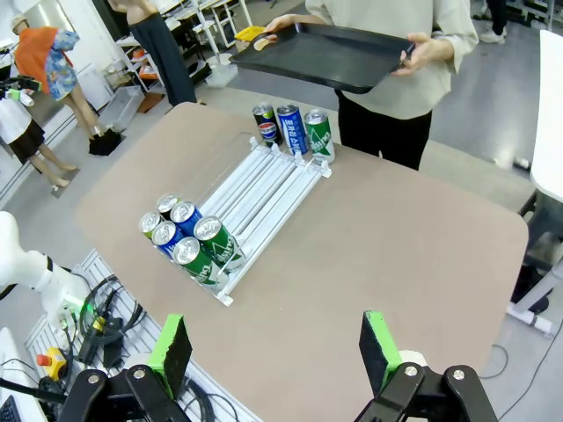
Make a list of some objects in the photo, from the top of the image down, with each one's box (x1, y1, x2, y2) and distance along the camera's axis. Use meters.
1. mannequin: [108, 0, 201, 106], 1.933 m
2. mannequin: [12, 15, 121, 156], 1.837 m
3. clear plastic bin: [99, 86, 144, 132], 2.972 m
4. mannequin: [0, 98, 77, 187], 1.908 m
5. black soda can: [252, 103, 283, 146], 0.750 m
6. blue soda can: [277, 105, 309, 155], 0.695 m
7. green soda can: [304, 109, 335, 164], 0.652 m
8. blue soda can: [171, 201, 201, 237], 0.580 m
9. mannequin: [0, 211, 89, 327], 0.793 m
10. green soda can: [139, 212, 164, 240], 0.621 m
11. green soda can: [194, 216, 246, 270], 0.556 m
12. blue soda can: [151, 221, 185, 259], 0.561 m
13. green soda can: [172, 237, 229, 286], 0.524 m
14. white table: [25, 251, 259, 422], 0.774 m

